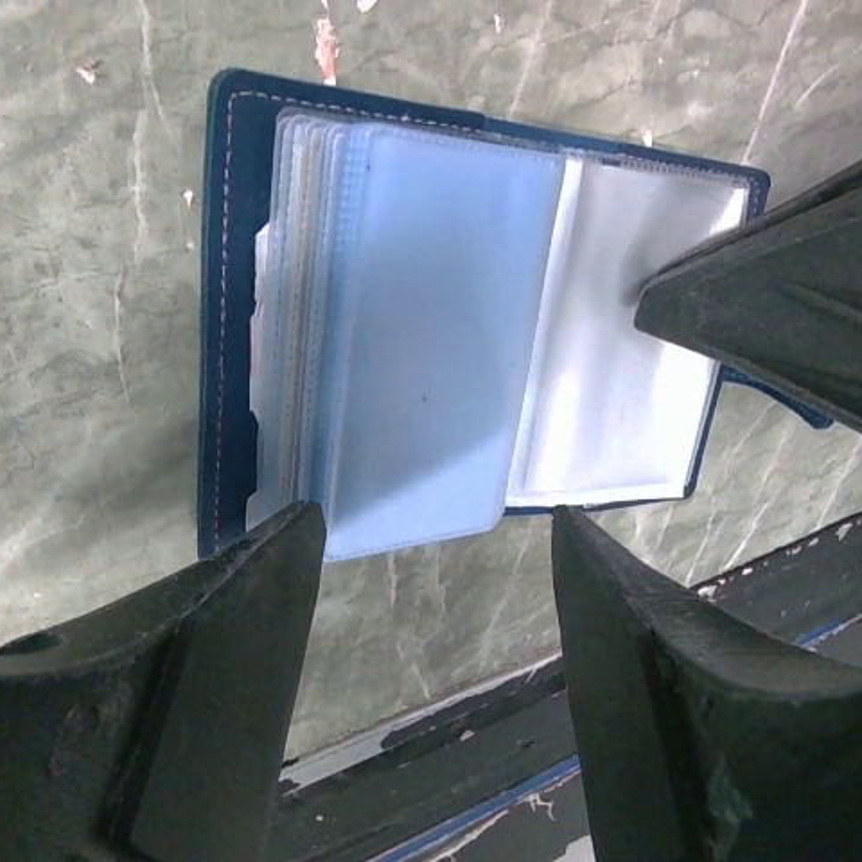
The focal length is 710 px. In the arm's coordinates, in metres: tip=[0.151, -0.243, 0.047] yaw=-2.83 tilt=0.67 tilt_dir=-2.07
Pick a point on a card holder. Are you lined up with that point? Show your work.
Card holder: at (228, 360)
Where the gripper would land if lowered vertically: (424, 482)
Error right in the image ≈ -0.036 m
Error up in the image ≈ 0.031 m
Image right, in the arm's axes = (cos(yaw), sin(yaw)) = (cos(-2.83), sin(-2.83)) = (-0.952, -0.307)
Image up, in the arm's axes = (-sin(yaw), cos(yaw)) = (0.307, -0.952)
Move = error right × image right + error up × image up = -0.036 × (-0.952, -0.307) + 0.031 × (0.307, -0.952) = (0.044, -0.018) m
Goal = tip + move = (0.151, -0.243) + (0.044, -0.018) = (0.195, -0.261) m
Distance to move = √(0.044² + (-0.018)²) = 0.048 m
Lined up (within 0.02 m)? 0.048 ≥ 0.02, so no
